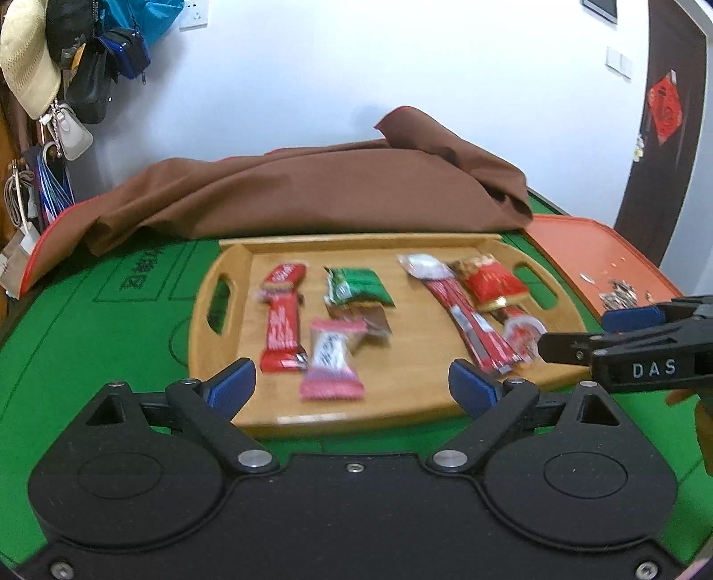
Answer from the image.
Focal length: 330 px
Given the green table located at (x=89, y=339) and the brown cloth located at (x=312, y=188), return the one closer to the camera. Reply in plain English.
The green table, by the look of it.
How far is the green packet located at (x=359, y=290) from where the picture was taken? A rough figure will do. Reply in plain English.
It's roughly 0.31m from the lens.
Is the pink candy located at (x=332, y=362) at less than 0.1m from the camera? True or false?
False.
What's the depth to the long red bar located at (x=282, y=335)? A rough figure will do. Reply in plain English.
Looks like 0.27m.
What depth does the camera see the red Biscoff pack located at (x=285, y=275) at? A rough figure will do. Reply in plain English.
Around 0.34m.
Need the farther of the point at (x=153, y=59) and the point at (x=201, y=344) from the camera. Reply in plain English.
That would be the point at (x=153, y=59).
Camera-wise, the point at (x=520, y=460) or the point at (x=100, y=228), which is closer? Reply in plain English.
Should be the point at (x=520, y=460).
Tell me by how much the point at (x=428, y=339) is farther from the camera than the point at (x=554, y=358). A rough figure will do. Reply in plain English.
0.12m more distance.
